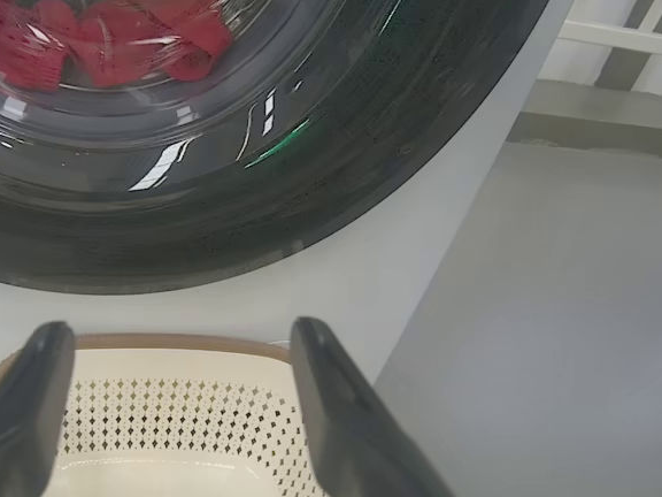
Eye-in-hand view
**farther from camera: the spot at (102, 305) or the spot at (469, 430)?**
The farther one is the spot at (469, 430).

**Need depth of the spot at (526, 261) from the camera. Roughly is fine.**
Its depth is about 99 cm.

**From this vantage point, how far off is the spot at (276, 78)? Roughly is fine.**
Estimated at 36 cm.

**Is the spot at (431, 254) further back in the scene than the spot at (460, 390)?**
No

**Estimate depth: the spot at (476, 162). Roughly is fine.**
45 cm or so.

